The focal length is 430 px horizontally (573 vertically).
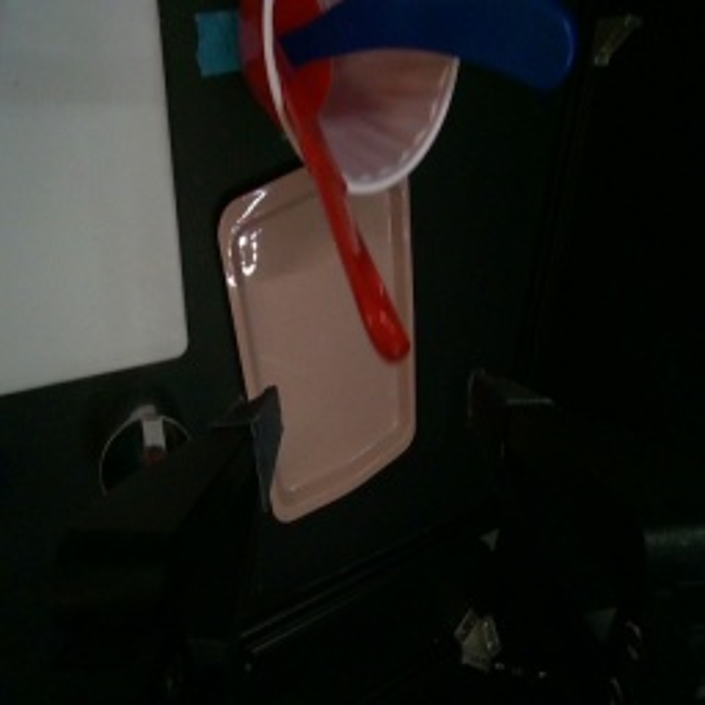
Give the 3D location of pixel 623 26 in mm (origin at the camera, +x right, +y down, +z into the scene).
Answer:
(224, -205, 356)

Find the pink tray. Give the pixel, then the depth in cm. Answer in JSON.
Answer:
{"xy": [331, 373], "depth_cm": 35.5}

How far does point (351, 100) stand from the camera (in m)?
0.249

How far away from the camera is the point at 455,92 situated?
33.2 cm

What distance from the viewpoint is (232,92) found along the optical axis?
0.255 meters

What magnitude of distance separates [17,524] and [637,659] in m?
0.329

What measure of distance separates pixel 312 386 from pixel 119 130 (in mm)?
187

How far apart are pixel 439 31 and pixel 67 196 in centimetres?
20.1

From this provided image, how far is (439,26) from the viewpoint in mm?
179

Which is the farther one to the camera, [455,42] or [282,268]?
[282,268]

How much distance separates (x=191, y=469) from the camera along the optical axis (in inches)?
3.59

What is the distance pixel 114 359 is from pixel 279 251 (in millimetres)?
117

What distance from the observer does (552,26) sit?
0.166m

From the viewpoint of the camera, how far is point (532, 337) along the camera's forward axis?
0.468 meters

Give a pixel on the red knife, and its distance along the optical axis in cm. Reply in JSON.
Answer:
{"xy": [353, 262], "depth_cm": 12.8}

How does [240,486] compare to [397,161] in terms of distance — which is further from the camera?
[397,161]

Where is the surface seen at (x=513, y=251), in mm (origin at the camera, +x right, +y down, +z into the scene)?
(155, -74, 421)

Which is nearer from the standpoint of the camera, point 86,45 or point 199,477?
point 199,477

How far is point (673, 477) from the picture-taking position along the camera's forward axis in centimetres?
7.9
